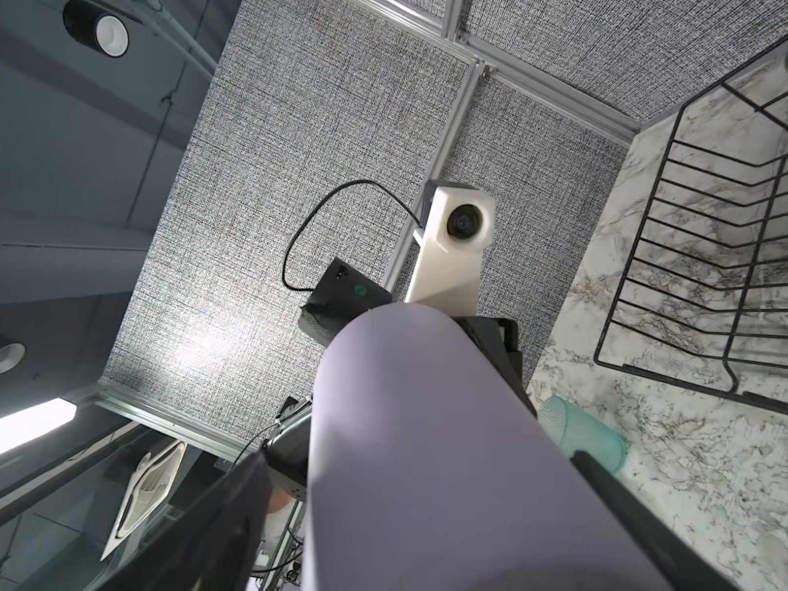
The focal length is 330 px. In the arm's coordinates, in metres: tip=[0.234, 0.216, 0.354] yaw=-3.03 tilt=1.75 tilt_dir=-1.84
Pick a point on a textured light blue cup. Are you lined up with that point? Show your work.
Textured light blue cup: pixel (574, 429)
Where the gripper would land if it went straight down: (410, 472)
Gap right in the picture ≈ -0.035 m (measured in the arm's xy plane; from this camera angle, the point appears right of the landing spot)
Gap up in the picture ≈ 0.321 m
Picture right, in the arm's axes = (cos(yaw), sin(yaw)) = (cos(-3.03), sin(-3.03)) = (-0.994, -0.111)
Picture up, in the arm's axes = (-sin(yaw), cos(yaw)) = (0.111, -0.994)
Move = gap right × picture right + gap up × picture up = -0.035 × (-0.994, -0.111) + 0.321 × (0.111, -0.994) = (0.070, -0.315) m
New position = tip + move = (0.234, 0.216) + (0.070, -0.315) = (0.304, -0.099) m
Length of the move = √(0.070² + (-0.315)²) = 0.323 m
Lined up (within 0.02 m)? 0.323 ≥ 0.02, so no
